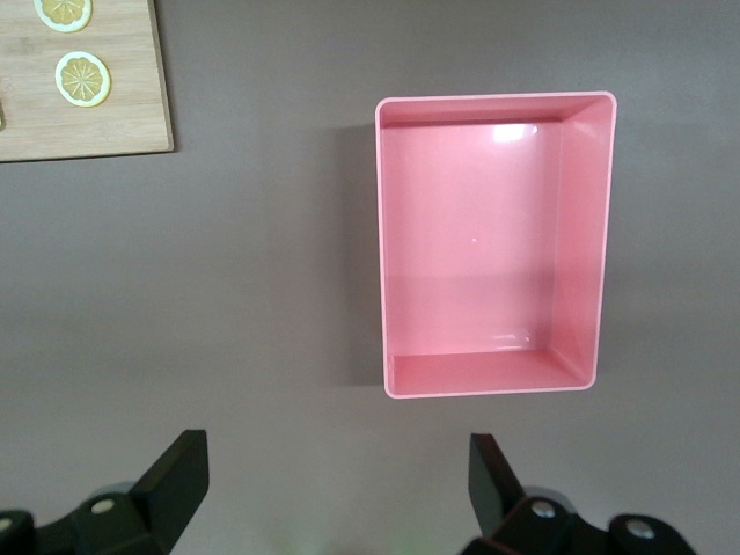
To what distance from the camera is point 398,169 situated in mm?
550

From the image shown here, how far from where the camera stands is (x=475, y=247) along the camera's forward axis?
0.572 m

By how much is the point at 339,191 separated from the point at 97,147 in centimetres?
29.1

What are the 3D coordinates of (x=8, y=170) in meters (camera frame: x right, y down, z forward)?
(-0.439, -0.130, 0.543)

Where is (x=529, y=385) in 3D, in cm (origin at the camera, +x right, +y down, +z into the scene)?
(18.4, 12.4, 51.4)

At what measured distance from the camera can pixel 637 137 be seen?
54.6 centimetres

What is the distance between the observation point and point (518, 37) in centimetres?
52.1

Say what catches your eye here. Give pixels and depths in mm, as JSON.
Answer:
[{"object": "cutting board", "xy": [114, 102], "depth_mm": 517}, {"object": "bin", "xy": [493, 381], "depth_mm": 526}]

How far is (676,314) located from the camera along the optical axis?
23.41 inches

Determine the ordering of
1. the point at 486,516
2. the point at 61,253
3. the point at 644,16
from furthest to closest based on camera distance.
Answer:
the point at 61,253
the point at 644,16
the point at 486,516

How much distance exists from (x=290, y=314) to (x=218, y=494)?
0.292 meters

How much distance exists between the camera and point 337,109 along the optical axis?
535 millimetres

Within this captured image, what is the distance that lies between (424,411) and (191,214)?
1.321 feet

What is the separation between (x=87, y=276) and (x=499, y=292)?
0.532m

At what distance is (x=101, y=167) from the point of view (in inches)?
21.41

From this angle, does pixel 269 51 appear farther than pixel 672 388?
No

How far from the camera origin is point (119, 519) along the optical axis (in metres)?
0.101

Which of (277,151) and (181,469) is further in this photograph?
(277,151)
